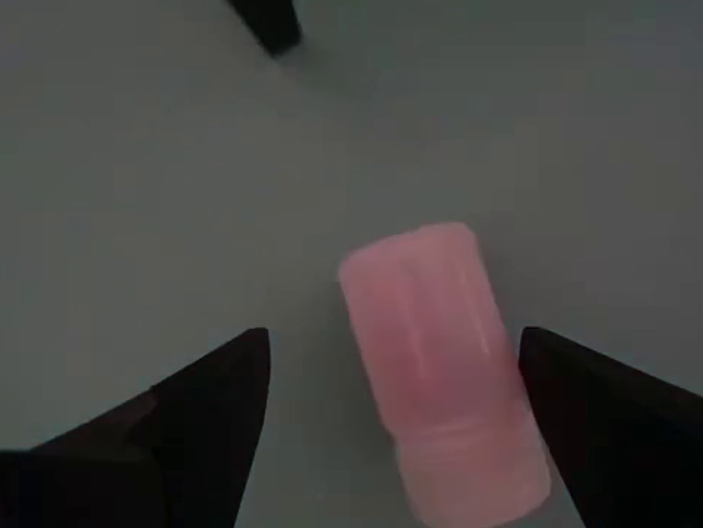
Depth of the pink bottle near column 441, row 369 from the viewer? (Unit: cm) Approximately 9.0 cm.
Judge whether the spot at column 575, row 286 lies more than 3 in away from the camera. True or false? true
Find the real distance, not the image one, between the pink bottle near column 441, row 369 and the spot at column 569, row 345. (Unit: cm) I'd say 2.6 cm.
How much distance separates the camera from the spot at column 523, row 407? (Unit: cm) I'd say 9.5 cm.
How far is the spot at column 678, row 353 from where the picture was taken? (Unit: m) 0.127 m, roughly.
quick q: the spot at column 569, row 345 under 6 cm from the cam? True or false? false
